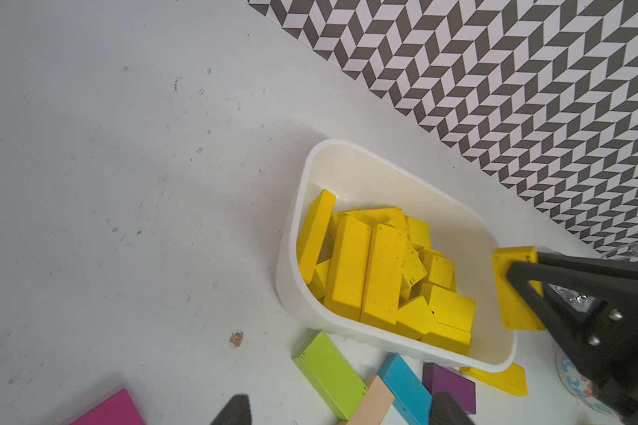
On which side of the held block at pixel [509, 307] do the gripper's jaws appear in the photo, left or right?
left
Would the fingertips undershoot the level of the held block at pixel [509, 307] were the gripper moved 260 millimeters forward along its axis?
no
